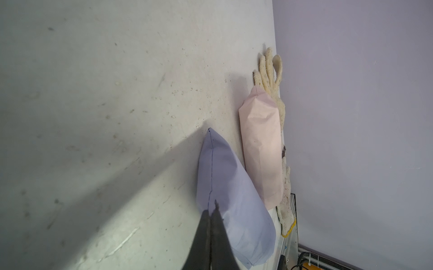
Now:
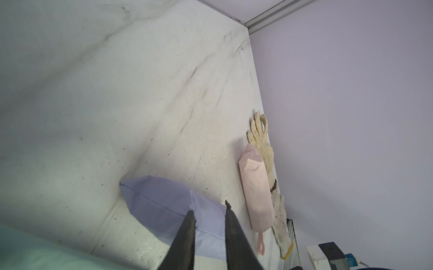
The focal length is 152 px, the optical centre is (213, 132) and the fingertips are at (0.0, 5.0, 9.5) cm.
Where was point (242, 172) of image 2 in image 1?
[245, 123]
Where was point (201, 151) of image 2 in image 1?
[164, 66]
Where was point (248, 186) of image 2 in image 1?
[251, 147]
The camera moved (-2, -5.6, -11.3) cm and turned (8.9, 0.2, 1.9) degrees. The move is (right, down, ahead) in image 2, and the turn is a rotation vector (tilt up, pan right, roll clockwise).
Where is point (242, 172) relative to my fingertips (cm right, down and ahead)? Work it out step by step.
In image 1: (245, 123)
Lens distortion: small, but non-square pixels can throw off triangulation
Depth ~ 30.6 cm
Right of the camera ~ 6.0 cm
Down from the camera ~ 7.4 cm
From the fingertips = (right, down, depth) - fingertips = (6.0, 7.4, 30.6) - (0.0, 5.0, 9.5) = (6.0, 2.4, 21.1) cm
Between the fingers? no
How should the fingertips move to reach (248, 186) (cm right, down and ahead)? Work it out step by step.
In image 1: (251, 147)
Lens distortion: small, but non-square pixels can throw off triangulation
Depth ~ 31.2 cm
Right of the camera ~ 7.2 cm
Down from the camera ~ 10.4 cm
From the fingertips = (right, down, depth) - fingertips = (7.2, 10.4, 31.2) - (0.0, 5.0, 9.5) = (7.2, 5.4, 21.7) cm
Between the fingers? no
